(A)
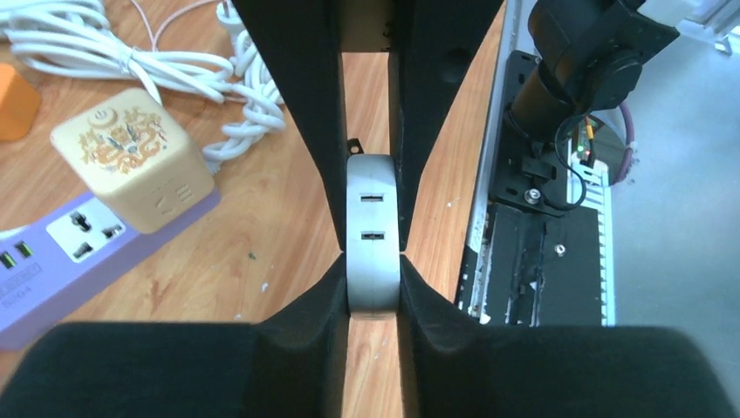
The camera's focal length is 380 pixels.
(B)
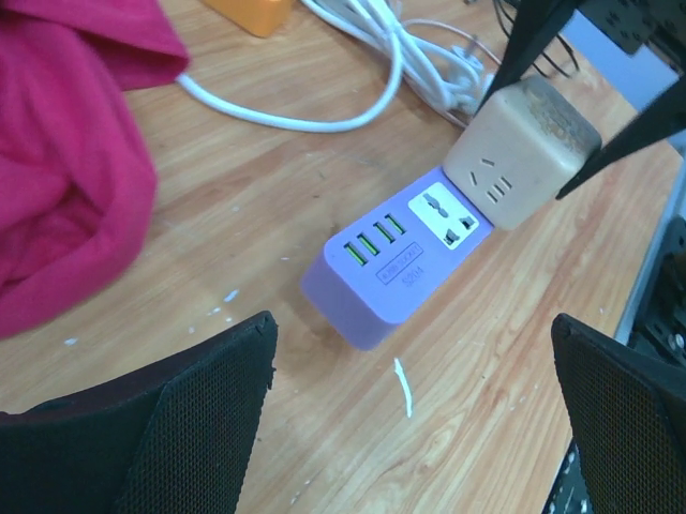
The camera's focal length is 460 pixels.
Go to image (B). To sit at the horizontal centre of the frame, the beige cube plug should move left.
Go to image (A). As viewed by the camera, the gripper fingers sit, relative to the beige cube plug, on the right.
